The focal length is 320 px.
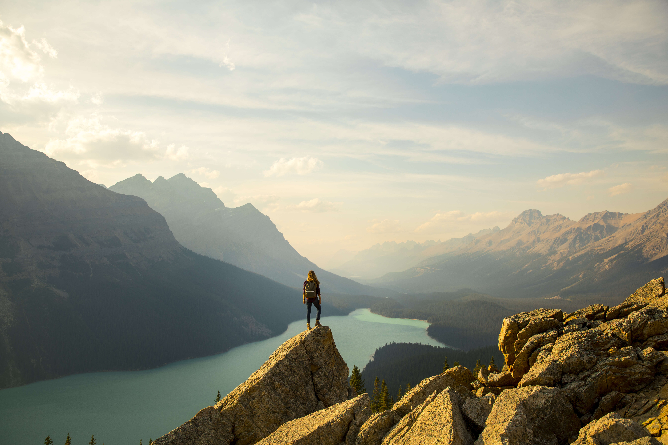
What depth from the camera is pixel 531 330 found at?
17878mm

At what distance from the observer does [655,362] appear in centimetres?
1280

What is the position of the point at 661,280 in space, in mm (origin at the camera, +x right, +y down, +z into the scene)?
(18463, 3285, 18147)

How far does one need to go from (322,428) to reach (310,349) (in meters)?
6.91

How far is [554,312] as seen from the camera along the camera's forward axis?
61.4 ft

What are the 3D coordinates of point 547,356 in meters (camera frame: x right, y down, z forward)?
(9.89, 6.25, 14.96)

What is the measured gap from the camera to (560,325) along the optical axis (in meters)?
17.7

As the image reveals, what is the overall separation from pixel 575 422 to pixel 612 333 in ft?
18.5

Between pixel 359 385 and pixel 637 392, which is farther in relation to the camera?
pixel 359 385

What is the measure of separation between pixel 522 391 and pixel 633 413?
11.7 feet

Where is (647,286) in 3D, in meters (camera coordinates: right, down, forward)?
(18.91, 3.86, 19.41)

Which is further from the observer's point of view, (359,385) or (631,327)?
(359,385)

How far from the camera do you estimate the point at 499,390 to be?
53.2ft

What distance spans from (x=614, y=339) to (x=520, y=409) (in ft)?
22.4

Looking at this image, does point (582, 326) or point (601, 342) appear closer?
point (601, 342)

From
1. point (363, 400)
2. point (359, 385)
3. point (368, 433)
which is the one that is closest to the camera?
point (368, 433)

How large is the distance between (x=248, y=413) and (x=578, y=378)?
49.8 feet

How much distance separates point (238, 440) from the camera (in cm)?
1585

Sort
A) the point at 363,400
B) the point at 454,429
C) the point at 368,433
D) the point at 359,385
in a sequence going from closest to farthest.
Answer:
the point at 454,429 → the point at 368,433 → the point at 363,400 → the point at 359,385

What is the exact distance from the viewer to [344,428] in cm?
1353

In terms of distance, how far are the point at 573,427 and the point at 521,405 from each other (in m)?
2.07

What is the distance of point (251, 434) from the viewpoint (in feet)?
52.7

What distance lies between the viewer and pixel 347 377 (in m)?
21.5
